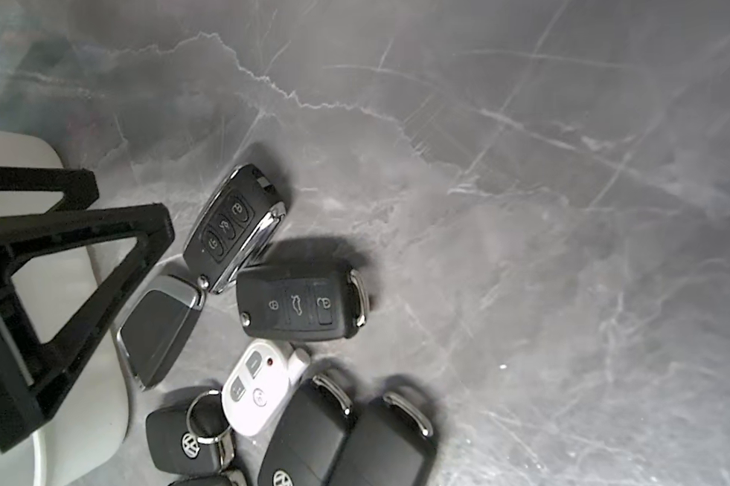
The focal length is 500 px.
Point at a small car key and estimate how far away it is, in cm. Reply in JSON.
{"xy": [298, 302], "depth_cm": 21.6}
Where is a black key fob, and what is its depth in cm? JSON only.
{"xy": [387, 454], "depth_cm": 19.5}
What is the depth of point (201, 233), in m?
0.248
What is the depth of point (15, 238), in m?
0.157
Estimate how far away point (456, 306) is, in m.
0.189
